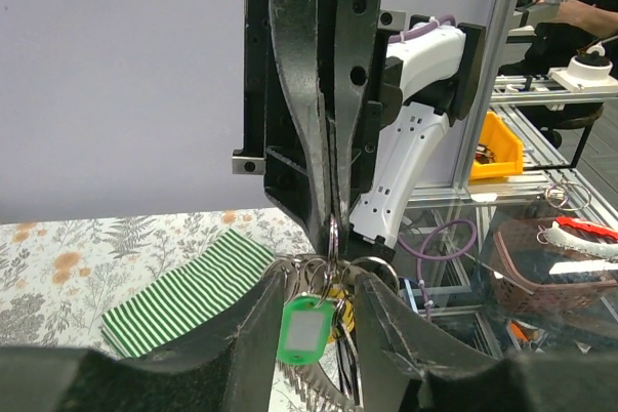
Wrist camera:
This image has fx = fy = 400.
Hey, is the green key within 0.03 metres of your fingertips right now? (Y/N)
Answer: Y
